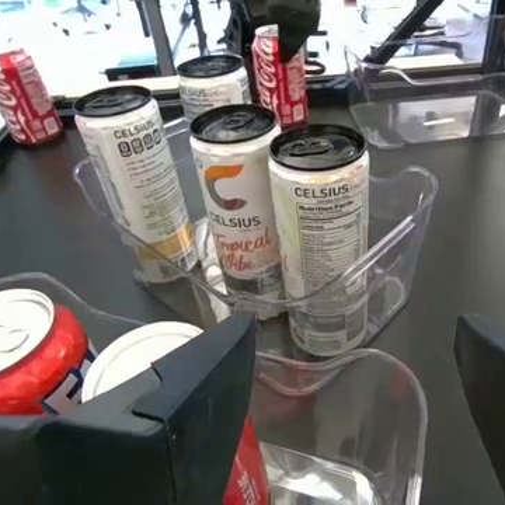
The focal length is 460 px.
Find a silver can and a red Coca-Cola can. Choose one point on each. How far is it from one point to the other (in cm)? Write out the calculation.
Silver can: pixel (119, 124), depth: about 30.8 cm
Red Coca-Cola can: pixel (7, 68), depth: about 58.2 cm
Gap in the image plane: about 30.8 cm
Depth gap = 58.2 - 30.8 = 27.4 cm
Total distance = sqrt(gap in the image plane^2 + depth gap^2) = sqrt(30.8^2 + 27.4^2) = 41.2 cm
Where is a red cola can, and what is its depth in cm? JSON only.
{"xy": [7, 352], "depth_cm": 19.6}
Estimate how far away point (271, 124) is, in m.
0.28
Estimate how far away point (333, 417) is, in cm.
30.2
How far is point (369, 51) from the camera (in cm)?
67.3
